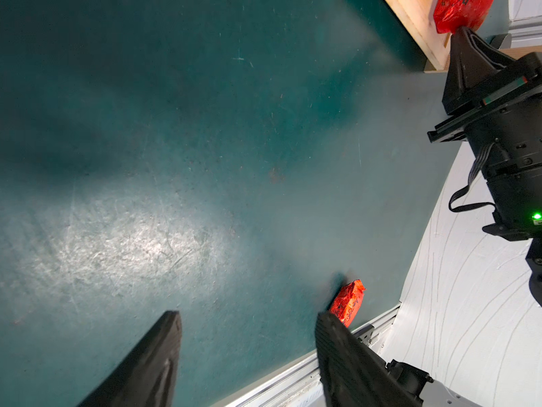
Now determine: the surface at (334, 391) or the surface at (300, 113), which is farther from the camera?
surface at (300, 113)
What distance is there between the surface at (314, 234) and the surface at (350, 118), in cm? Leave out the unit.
13.3
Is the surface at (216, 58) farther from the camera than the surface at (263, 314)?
No
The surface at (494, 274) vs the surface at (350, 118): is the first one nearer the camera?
No
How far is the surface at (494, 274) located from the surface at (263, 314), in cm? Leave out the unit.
64.4
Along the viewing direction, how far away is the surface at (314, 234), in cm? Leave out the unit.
28.9
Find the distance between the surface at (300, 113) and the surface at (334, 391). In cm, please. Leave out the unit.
18.6
